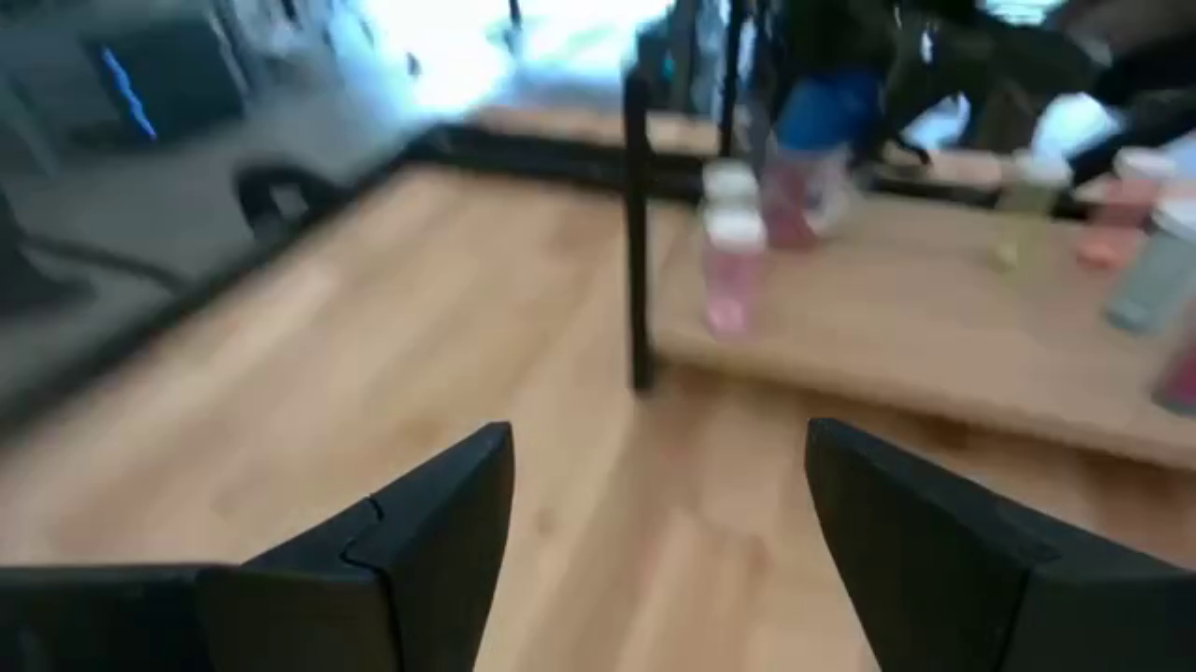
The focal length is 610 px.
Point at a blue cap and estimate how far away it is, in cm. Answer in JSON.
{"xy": [832, 105], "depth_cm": 31.7}
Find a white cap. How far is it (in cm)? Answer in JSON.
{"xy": [737, 232], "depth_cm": 27.9}
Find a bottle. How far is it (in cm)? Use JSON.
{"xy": [1144, 167], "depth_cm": 31.7}
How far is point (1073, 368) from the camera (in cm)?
28.9
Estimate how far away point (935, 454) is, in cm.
30.8
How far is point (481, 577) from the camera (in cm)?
8.7
